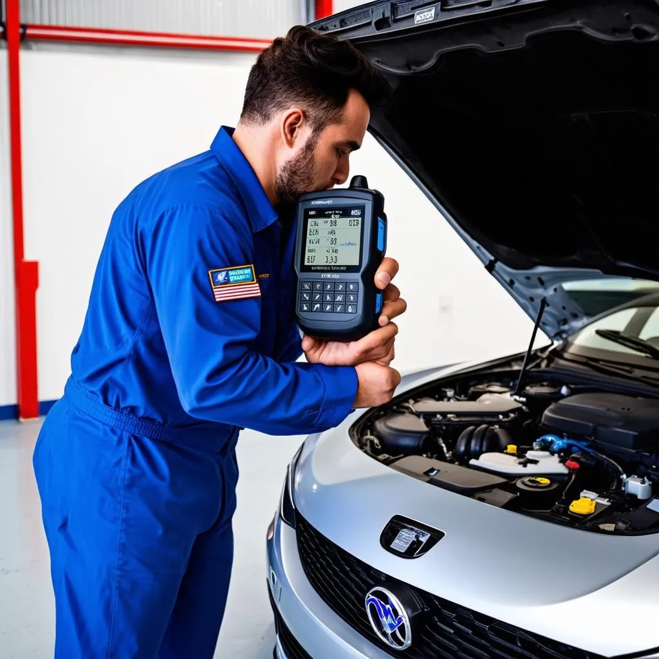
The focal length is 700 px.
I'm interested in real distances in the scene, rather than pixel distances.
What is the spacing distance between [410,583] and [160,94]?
3.93 meters

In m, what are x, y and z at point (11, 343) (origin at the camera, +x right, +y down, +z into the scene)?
(-1.95, 0.09, 4.33)

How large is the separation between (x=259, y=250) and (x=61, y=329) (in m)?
3.51

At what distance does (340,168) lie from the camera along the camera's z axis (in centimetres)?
125

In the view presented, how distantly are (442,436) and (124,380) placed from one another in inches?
37.4

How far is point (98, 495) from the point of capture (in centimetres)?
125

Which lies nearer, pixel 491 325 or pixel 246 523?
pixel 246 523

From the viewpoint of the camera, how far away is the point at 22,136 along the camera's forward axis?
164 inches

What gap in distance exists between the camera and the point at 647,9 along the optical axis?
109 centimetres

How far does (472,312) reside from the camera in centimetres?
562

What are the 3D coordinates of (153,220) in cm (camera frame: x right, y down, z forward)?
(-28, -17, 112)

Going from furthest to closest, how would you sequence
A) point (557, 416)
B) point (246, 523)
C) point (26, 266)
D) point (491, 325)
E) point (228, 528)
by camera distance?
point (491, 325)
point (26, 266)
point (246, 523)
point (557, 416)
point (228, 528)

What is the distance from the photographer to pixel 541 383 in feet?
7.19

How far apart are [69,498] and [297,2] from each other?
14.9 feet

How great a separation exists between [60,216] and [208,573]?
3380 mm

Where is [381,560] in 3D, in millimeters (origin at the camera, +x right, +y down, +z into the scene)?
(95, 425, 1294)

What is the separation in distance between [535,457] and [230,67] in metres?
3.77

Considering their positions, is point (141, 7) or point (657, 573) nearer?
point (657, 573)

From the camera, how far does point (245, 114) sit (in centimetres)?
125

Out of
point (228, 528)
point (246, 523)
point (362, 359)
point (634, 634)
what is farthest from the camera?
point (246, 523)

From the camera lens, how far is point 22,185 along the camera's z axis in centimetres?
419

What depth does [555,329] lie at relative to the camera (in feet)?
8.11

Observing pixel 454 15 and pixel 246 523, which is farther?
pixel 246 523
